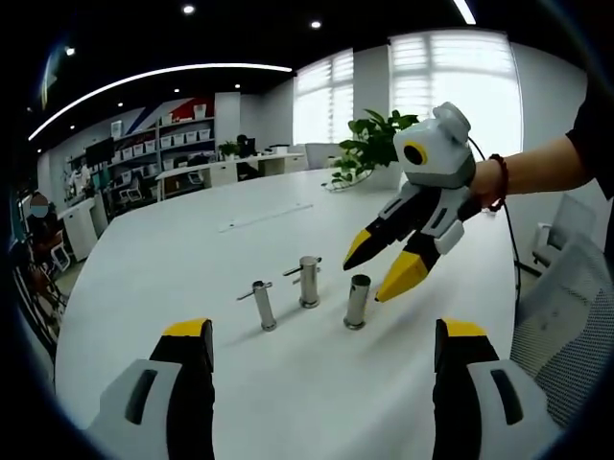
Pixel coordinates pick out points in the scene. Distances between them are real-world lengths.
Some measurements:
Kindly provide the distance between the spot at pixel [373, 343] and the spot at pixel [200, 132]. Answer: around 221.5 inches
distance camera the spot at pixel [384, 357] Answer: around 6.7 inches
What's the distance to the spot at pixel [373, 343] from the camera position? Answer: around 7.4 inches
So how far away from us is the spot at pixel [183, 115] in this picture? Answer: around 146.9 inches
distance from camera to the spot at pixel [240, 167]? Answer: around 152.9 inches
